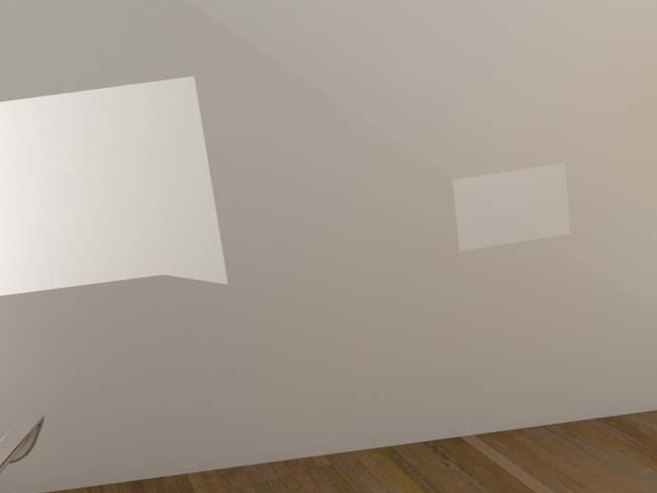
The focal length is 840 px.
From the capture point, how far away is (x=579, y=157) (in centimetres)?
347

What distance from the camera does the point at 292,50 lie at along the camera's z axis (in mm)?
3291

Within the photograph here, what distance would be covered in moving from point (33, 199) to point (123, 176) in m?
0.37

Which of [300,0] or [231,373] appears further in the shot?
[231,373]

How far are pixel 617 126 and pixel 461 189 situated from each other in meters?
0.68

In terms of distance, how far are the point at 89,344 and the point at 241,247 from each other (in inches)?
29.7

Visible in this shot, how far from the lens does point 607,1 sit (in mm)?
3363

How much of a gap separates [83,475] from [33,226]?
1092 millimetres

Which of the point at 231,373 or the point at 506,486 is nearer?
the point at 506,486

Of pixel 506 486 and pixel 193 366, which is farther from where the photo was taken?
pixel 193 366

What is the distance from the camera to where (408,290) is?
3508 millimetres

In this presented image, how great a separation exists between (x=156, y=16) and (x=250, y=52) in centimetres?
38

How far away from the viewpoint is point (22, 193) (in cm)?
330

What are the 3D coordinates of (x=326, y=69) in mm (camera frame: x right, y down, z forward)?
(-9, -692, 3316)

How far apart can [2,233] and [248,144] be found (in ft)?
3.44

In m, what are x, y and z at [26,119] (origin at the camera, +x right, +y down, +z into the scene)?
(-1.18, -0.49, 3.25)

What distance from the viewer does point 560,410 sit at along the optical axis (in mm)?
3667

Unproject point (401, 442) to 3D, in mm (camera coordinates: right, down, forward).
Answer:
(316, 852, 3632)

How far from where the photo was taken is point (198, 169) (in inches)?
132

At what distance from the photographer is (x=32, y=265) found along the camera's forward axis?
3.35m

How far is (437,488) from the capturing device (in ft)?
10.5
